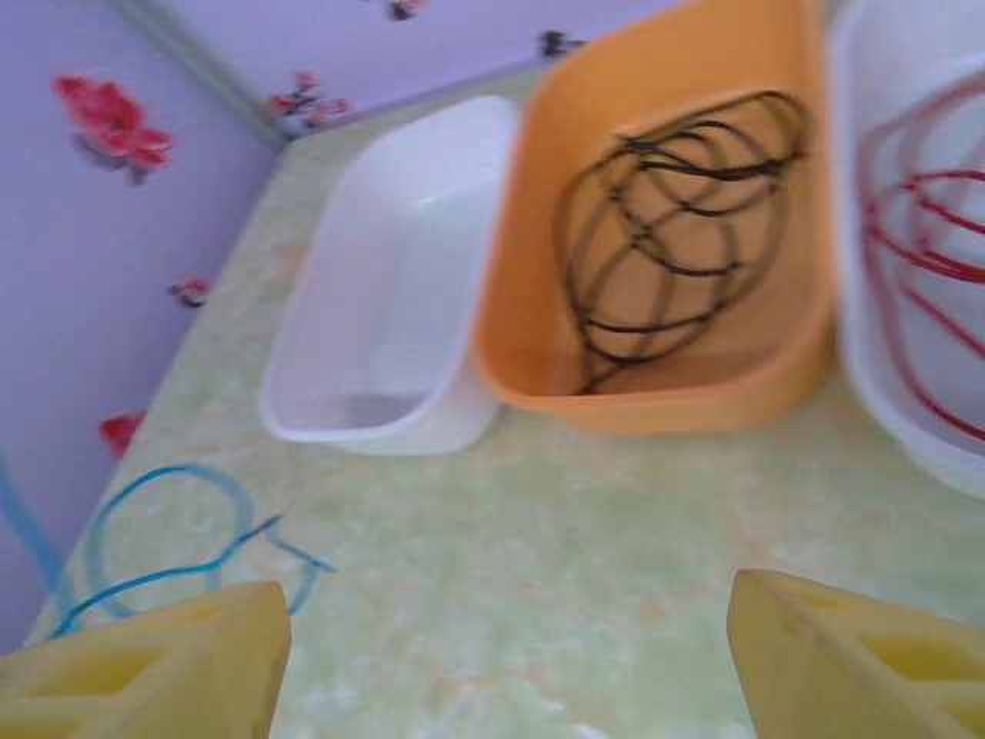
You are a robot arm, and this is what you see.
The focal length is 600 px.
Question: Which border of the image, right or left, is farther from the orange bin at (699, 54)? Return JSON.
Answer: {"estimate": "left"}

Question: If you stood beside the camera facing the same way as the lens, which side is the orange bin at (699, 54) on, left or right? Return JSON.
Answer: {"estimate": "right"}

